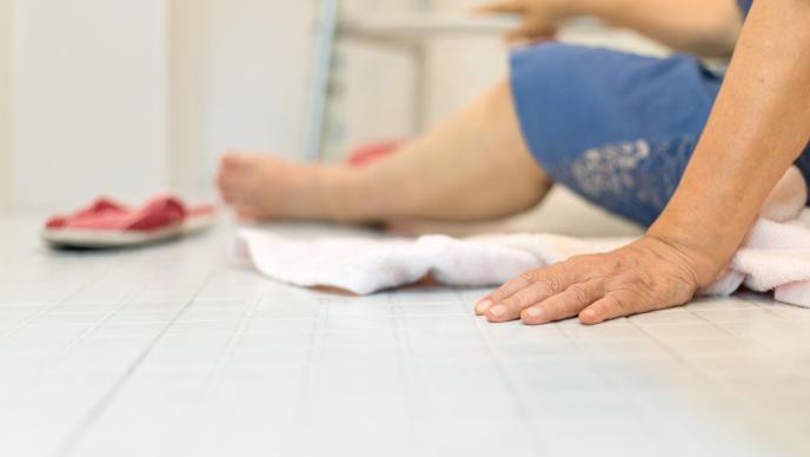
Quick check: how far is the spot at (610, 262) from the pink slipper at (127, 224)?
2.4 ft
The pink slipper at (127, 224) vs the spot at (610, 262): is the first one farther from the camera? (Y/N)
Y
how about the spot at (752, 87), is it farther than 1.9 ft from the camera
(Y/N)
Y
